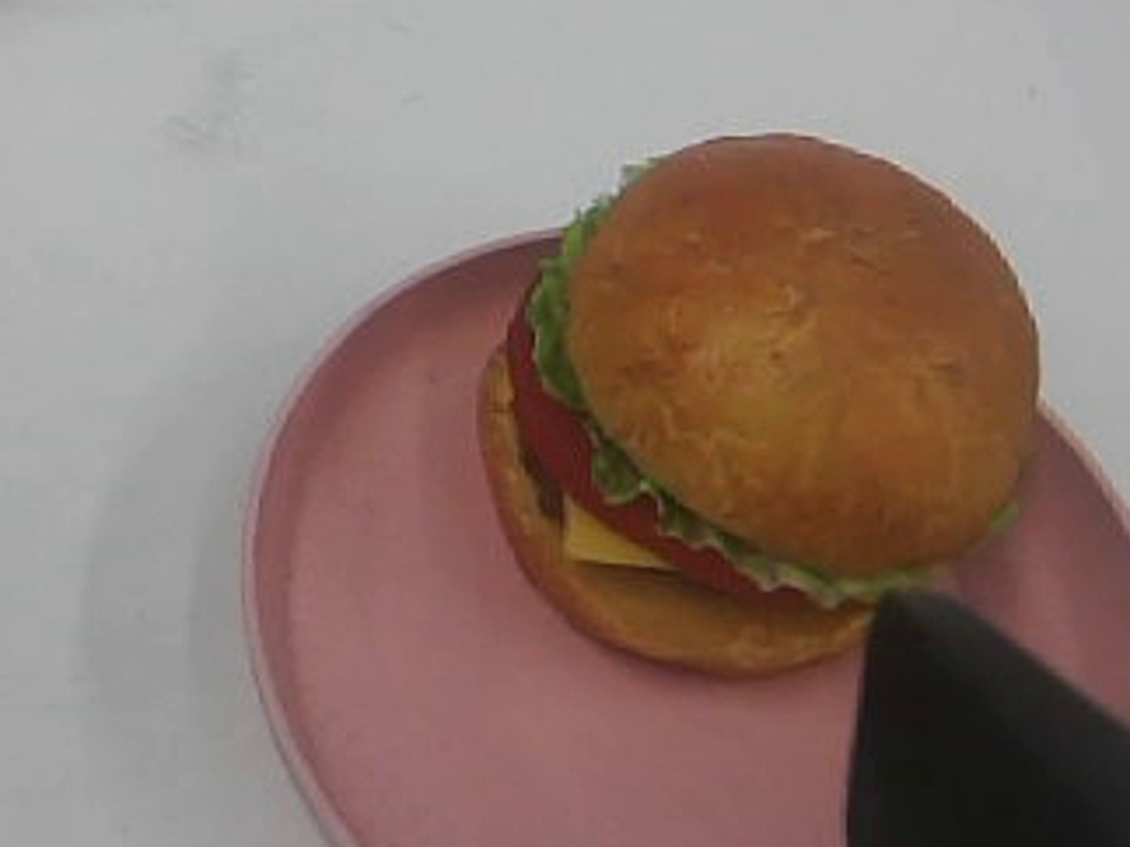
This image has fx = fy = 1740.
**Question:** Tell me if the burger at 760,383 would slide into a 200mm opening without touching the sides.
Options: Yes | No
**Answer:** Yes

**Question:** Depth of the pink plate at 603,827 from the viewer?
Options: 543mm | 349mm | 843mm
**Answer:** 349mm

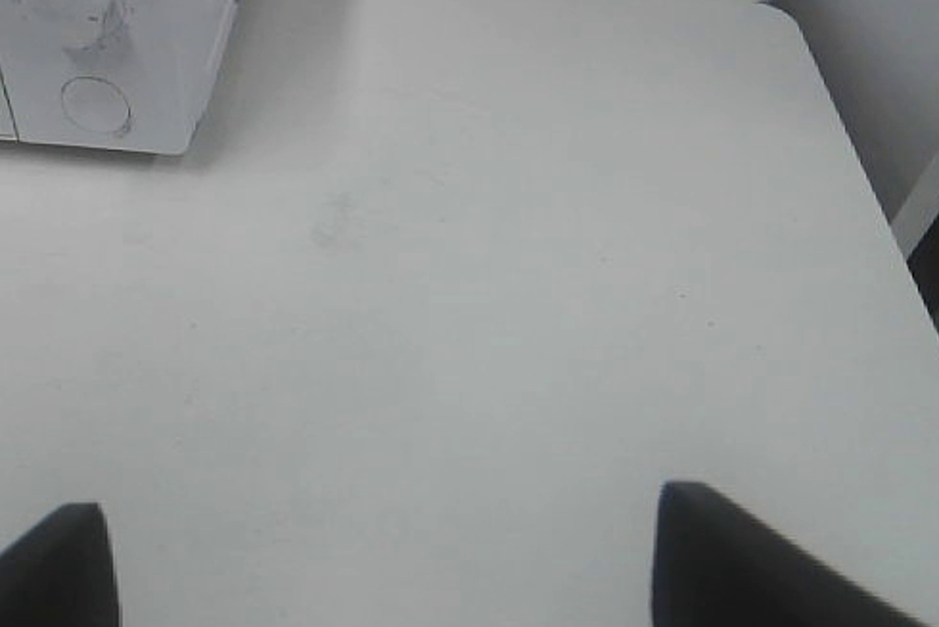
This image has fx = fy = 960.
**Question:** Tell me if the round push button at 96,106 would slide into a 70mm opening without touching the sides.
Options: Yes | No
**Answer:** Yes

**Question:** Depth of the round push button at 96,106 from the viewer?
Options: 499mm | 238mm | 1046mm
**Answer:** 499mm

